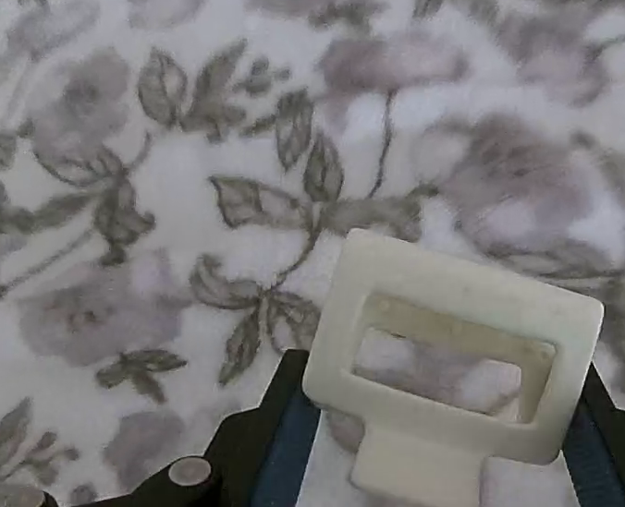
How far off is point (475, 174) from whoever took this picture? Maybe 8 inches.
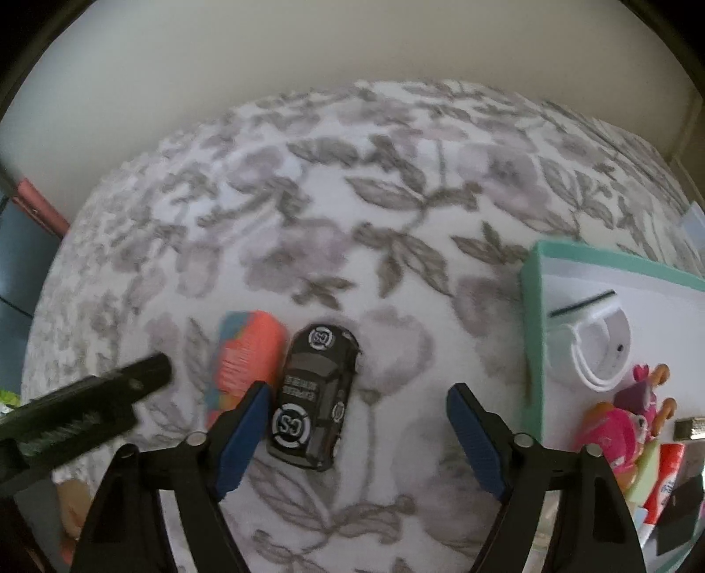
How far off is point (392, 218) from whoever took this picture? Maybe 6 inches.
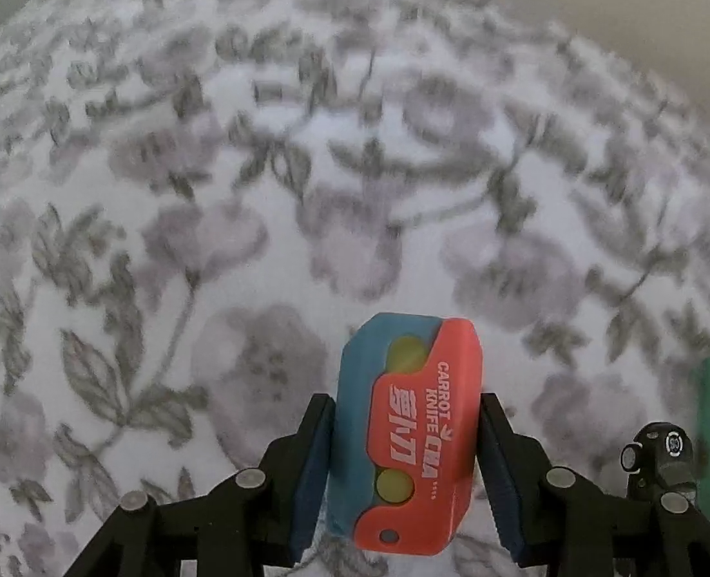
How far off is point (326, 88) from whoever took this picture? Maybe 9 inches.
